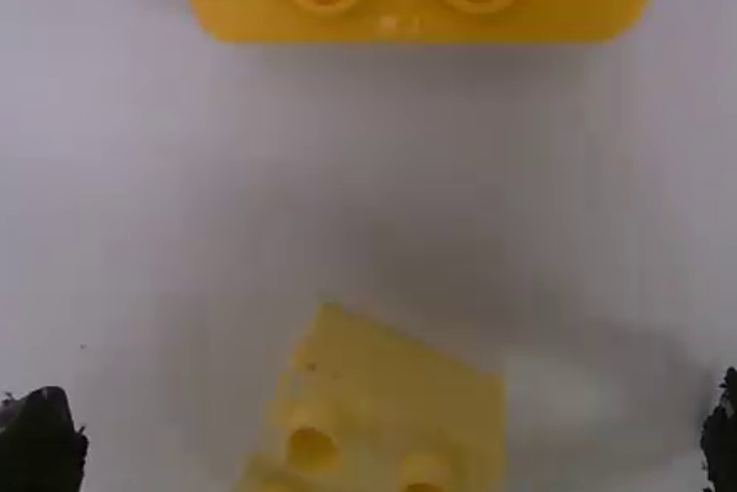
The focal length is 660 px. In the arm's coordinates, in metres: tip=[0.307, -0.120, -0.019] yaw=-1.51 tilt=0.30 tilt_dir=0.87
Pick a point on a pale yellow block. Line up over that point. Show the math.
Pale yellow block: pixel (375, 455)
Going straight down, the gripper lands at: (387, 428)
Error right in the image: about 0.000 m
Error up in the image: about 0.000 m
Image right, in the arm's axes = (cos(yaw), sin(yaw)) = (cos(-1.51), sin(-1.51)) = (0.061, -0.998)
Image up, in the arm's axes = (-sin(yaw), cos(yaw)) = (0.998, 0.061)
Move = error right * image right + error up * image up = 0.000 * (0.061, -0.998) + 0.000 * (0.998, 0.061) = (0.000, 0.000) m
Goal = tip + move = (0.307, -0.120) + (0.000, 0.000) = (0.307, -0.120) m
Length of the move = sqrt(0.000^2 + 0.000^2) = 0.000 m
Lined up before moving (within 0.02 m)? 0.000 < 0.02, so yes
